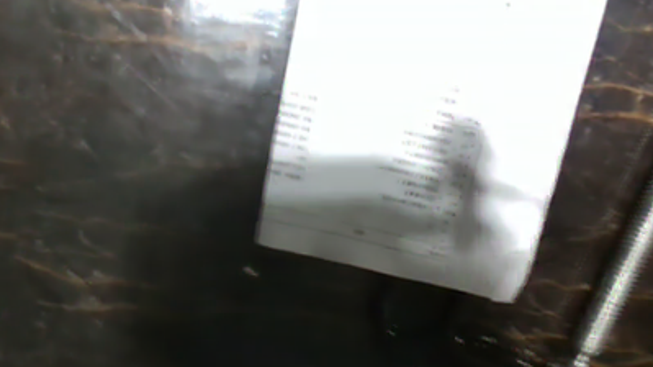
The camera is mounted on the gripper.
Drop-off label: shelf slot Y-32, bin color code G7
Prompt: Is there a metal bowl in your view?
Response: No, there isn't one.

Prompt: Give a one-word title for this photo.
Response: Document

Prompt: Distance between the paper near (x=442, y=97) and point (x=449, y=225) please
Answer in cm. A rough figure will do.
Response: Just about 7 centimeters.

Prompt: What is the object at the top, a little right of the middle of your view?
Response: It is a white sheet of paper with small printed text on it.

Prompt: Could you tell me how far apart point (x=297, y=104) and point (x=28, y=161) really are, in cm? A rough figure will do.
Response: I get 15 centimeters.

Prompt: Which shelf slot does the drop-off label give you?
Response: The label gives shelf slot Y-32.

